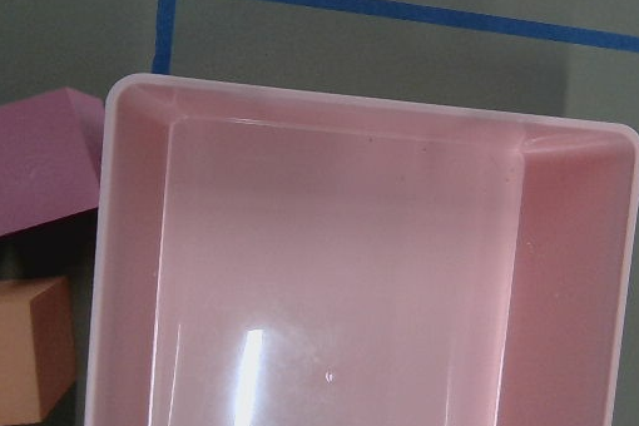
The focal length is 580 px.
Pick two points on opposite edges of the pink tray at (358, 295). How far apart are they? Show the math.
Real size ~ 24.9 cm
Edges: (95, 282), (621, 330)
Apparent size = sqrt((621 - 95)**2 + (330 - 282)**2) = 528 px
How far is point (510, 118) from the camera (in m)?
0.270
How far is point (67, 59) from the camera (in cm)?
33.6
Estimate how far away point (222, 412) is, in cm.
35.9
